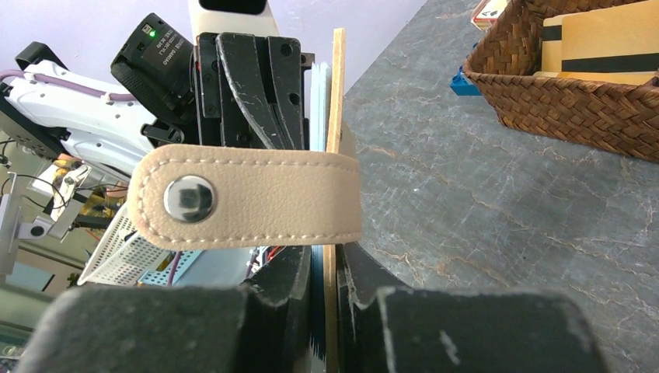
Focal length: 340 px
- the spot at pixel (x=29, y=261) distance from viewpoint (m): 5.080
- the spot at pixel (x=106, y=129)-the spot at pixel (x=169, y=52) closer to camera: spot at pixel (x=169, y=52)
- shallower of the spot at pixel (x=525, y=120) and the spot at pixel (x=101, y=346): spot at pixel (x=101, y=346)
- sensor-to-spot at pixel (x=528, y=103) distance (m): 0.265
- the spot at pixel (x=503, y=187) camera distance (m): 0.300
